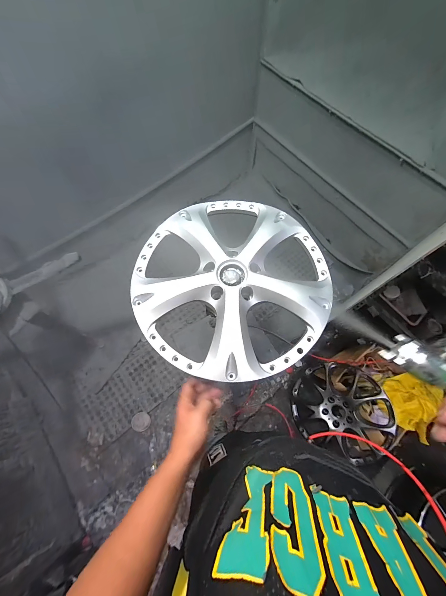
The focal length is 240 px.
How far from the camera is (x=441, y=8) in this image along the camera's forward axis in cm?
97.1

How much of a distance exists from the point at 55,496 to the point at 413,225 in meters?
2.037

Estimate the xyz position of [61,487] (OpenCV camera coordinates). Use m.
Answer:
(-0.725, 0.848, 1.092)

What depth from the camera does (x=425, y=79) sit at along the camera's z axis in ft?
3.649

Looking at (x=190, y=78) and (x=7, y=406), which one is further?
(x=190, y=78)

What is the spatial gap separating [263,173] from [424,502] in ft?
7.340

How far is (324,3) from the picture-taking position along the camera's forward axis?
1.131m

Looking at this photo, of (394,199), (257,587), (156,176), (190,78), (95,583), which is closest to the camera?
(257,587)

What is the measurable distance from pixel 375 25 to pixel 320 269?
4.746 ft

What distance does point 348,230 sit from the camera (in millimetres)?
1541

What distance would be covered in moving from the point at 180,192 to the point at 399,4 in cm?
153.8

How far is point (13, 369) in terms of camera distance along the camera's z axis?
1.391 m

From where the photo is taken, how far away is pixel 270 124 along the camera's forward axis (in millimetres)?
1562

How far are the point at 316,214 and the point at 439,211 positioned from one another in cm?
78.5

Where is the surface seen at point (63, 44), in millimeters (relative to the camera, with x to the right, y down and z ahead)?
(-793, -1268, 1193)

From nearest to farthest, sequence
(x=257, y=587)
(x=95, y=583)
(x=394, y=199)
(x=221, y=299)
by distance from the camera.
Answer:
(x=257, y=587) < (x=95, y=583) < (x=221, y=299) < (x=394, y=199)

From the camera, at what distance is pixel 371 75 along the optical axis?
124.1 centimetres

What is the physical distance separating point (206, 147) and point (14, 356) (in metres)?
1.887

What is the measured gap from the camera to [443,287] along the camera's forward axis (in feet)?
2.825

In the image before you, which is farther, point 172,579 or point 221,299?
point 221,299

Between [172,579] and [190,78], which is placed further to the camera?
[190,78]

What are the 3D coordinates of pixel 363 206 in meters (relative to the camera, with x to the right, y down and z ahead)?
(0.800, -0.519, 1.326)

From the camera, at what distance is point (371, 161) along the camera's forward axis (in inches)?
45.09
